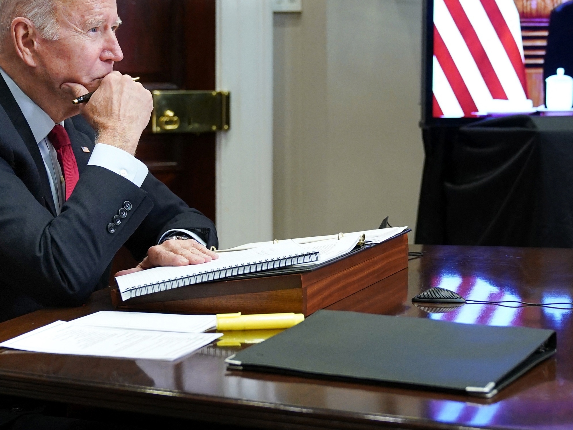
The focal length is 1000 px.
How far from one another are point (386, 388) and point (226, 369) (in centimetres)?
17

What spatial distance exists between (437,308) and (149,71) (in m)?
2.36

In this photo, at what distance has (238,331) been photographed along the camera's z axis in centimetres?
114

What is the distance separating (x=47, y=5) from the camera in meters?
1.53

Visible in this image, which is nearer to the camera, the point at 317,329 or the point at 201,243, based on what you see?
the point at 317,329

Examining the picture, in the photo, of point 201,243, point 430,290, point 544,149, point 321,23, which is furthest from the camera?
point 321,23

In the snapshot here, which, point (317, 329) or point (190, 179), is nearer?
point (317, 329)

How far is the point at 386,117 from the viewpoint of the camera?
3.60 meters

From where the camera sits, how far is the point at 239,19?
3.51 meters

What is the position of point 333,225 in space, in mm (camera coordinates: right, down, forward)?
(172, 36, 3650)

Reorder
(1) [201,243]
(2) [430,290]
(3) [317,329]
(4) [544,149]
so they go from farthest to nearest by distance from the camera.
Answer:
(4) [544,149] → (1) [201,243] → (2) [430,290] → (3) [317,329]

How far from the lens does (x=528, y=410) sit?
0.84 metres

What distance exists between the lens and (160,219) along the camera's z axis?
179cm

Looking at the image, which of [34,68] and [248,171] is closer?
[34,68]

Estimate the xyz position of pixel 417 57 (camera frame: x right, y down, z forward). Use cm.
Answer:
(47, -57, 359)

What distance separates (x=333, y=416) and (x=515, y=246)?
2262 millimetres

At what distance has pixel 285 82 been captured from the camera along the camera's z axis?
365 centimetres

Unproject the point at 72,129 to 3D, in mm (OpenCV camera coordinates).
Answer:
(-385, -154, 1779)

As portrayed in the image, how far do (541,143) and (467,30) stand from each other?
47 cm

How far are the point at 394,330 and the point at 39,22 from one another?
2.59 ft

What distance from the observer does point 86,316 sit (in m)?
1.25

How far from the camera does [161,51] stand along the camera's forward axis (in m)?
3.47

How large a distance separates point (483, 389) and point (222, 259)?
51cm
